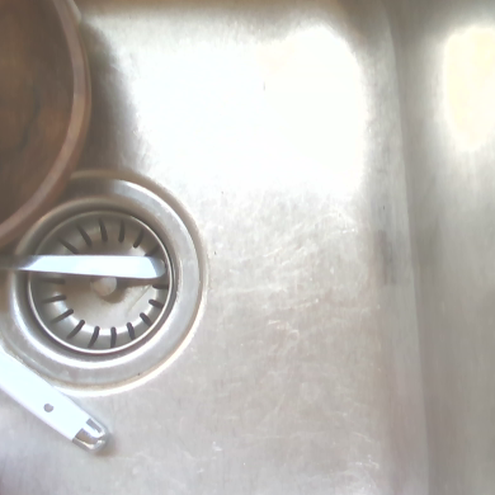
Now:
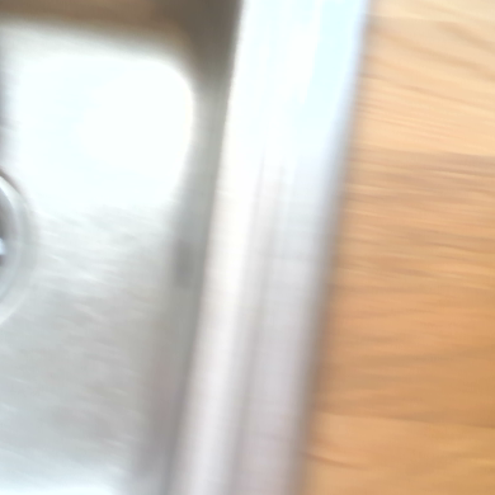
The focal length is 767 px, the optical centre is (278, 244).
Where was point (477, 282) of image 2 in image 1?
out of view
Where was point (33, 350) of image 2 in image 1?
[231, 381]
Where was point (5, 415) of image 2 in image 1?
[214, 459]
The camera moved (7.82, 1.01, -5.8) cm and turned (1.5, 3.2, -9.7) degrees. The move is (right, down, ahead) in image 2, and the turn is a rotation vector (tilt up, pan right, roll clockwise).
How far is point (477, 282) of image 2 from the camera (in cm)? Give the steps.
In image 1: out of view, so can't triangulate
Depth by eye ≈ 29.0 cm
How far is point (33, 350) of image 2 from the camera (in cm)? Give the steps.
In image 1: (231, 381)
Lens distortion: small
With the camera's turn undone = (231, 381) rotated by (-1.5, -3.2, 9.7) degrees = (163, 389)
Parallax in x = 163 - 33 = 130 px
Pixels from centre = 163 - 278 = -115 px
Depth = (focal length * move right - pixels from centre * move ahead) / parallax = (767 * 7.82 - (-115) * (-5.8)) / 130 = (5997.94 - 667) / 130 = 5330.94 / 130 = 41.0 cm
